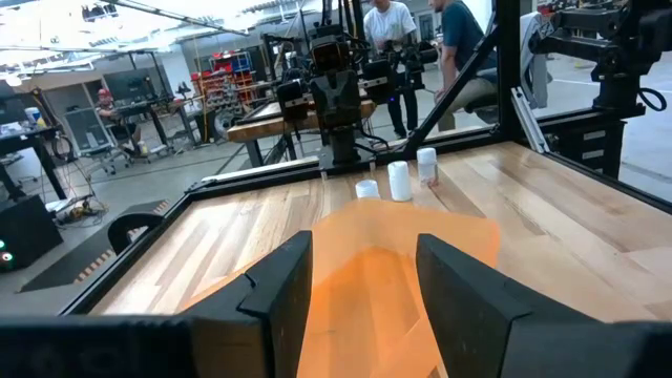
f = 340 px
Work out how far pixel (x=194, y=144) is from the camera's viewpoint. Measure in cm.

492.2 cm

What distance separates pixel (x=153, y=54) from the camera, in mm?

4713 mm

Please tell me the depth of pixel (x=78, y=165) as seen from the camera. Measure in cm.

458.5 cm

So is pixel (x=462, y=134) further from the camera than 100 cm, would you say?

no

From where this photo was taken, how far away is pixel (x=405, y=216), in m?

0.402 m

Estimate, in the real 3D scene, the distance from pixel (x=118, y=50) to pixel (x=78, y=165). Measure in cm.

165.9 cm

